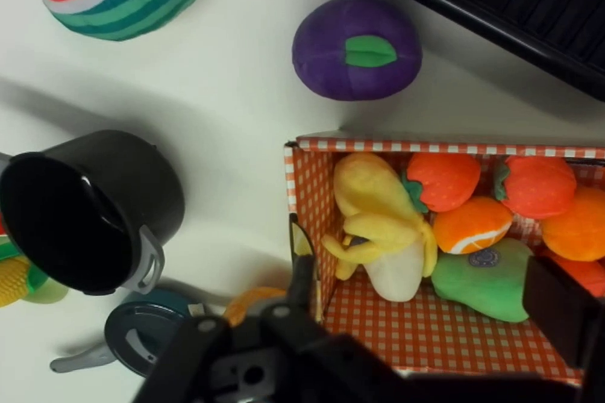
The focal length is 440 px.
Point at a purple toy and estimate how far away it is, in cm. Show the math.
Location: (357, 51)
Endpoints: (292, 50), (421, 50)
Apparent span = 421 - 292 = 129 px
Real span ≈ 8.2 cm
Depth = focal length * real span / apparent span = 440 * 8.2 / 129 = 28.0 cm
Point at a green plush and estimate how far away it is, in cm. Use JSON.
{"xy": [484, 279], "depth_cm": 33.5}
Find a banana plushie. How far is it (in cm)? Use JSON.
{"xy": [384, 223], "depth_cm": 30.8}
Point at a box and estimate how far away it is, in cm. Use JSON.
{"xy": [489, 147], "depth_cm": 24.9}
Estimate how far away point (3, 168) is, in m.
0.316
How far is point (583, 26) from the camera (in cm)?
30.0
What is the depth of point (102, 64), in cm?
34.6
